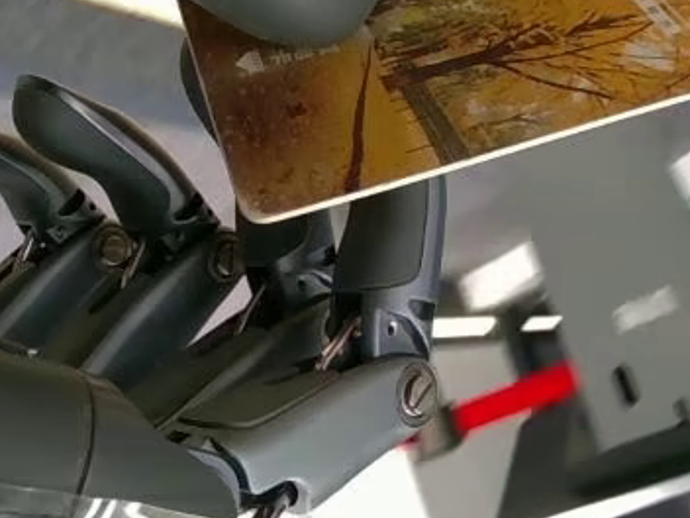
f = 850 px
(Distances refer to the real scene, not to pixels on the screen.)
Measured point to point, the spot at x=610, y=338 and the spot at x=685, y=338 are 0.078 m apart.
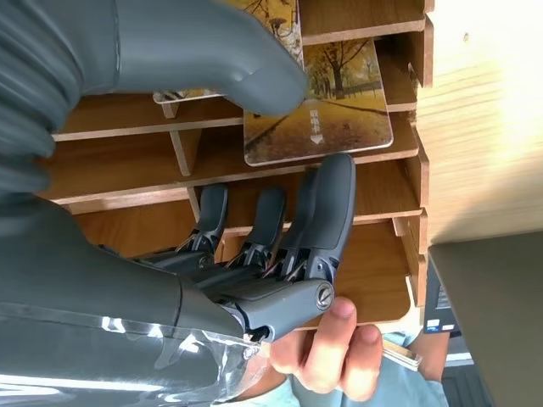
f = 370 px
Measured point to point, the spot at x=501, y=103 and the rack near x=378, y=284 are 0.150 m apart.
